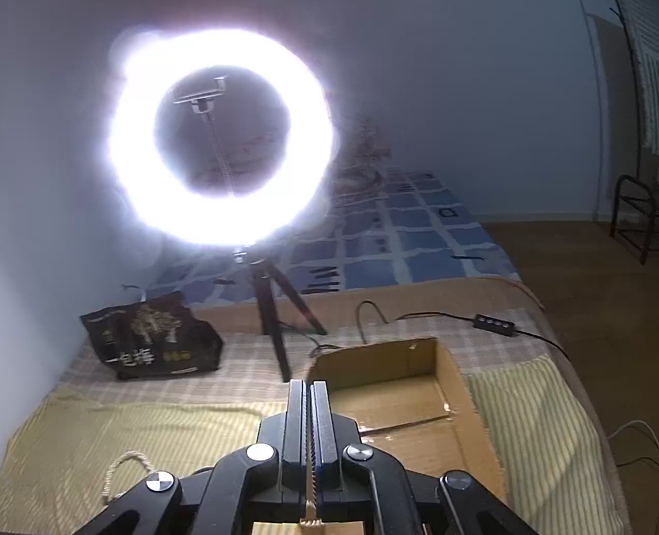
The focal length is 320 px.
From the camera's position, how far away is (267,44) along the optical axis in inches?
10.93

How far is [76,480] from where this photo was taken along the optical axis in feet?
0.911

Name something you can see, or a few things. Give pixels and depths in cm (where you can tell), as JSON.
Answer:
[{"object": "cable", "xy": [479, 319]}, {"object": "wooden floor", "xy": [610, 282]}, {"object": "black tripod", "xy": [266, 300], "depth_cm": 44.0}, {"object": "pale beaded strand", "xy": [114, 466]}, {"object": "box", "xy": [402, 410], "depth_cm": 35.3}]

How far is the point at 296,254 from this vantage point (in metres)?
0.871

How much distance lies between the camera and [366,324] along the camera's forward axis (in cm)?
52.5

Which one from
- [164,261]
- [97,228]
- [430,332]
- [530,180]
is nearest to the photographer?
[430,332]

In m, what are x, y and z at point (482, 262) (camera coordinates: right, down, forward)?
(0.349, -0.019, 0.668)

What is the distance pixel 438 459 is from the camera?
285 millimetres

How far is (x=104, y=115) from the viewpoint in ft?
2.386

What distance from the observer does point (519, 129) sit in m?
1.377

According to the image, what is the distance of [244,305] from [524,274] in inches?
44.19

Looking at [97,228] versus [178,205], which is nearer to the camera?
[178,205]

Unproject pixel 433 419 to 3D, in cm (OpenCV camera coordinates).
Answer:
(12.7, 17.5, 33.1)

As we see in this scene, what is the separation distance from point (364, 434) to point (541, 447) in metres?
0.217

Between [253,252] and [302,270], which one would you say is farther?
[302,270]

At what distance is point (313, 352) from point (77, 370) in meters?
0.540

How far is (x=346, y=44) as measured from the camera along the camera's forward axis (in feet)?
4.194

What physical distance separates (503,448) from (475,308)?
0.273 m
